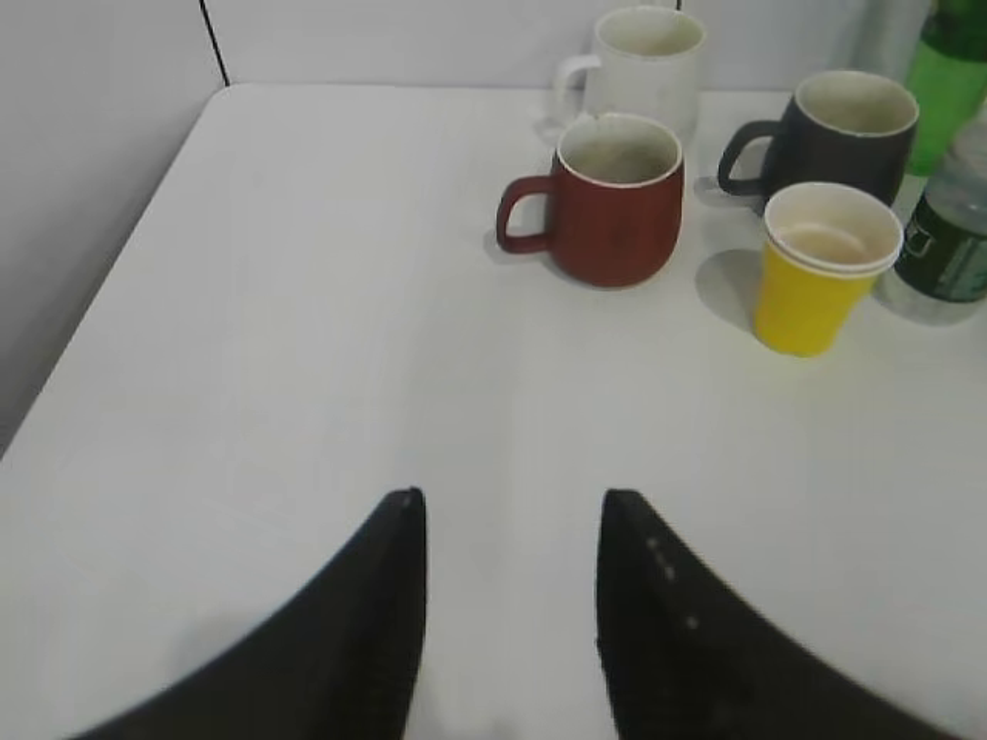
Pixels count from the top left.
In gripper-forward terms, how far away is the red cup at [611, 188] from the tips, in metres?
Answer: approx. 0.345m
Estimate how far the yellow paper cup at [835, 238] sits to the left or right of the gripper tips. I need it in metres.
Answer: 0.195m to the right
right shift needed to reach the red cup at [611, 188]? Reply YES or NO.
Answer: YES
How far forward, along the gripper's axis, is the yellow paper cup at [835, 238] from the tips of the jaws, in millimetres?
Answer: approx. 342mm
